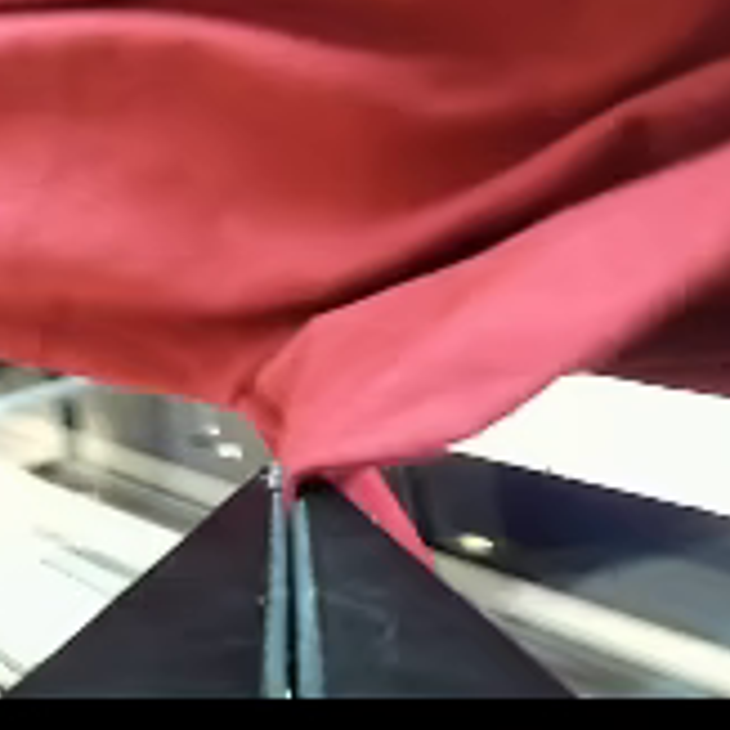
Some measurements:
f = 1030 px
For the spot at pixel (333,512) and the spot at pixel (96,418), whose distance to the camera is larger? Tell me briefly.
The spot at pixel (96,418) is deeper.
Would you say the spot at pixel (154,441) sits under 0.32 metres away from the camera? Return a boolean.
False
How much distance lies between the spot at pixel (154,441) and the spot at pixel (6,459), point to point? Tell me briefly.
Approximately 0.129 metres.
